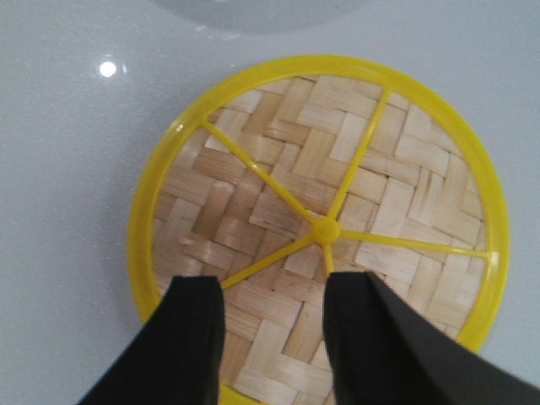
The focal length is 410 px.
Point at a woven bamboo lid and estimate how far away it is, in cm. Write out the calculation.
Location: (314, 169)
Endpoints: (136, 295), (488, 161)
Apparent size = sqrt((488 - 136)^2 + (295 - 161)^2) = 377 px
Actual size ≈ 21.9 cm
Depth = focal length * actual size / apparent size = 410 * 21.9 / 377 = 23.8 cm
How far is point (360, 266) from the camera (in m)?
0.220
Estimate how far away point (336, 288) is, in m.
0.105
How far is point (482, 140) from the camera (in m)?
0.273
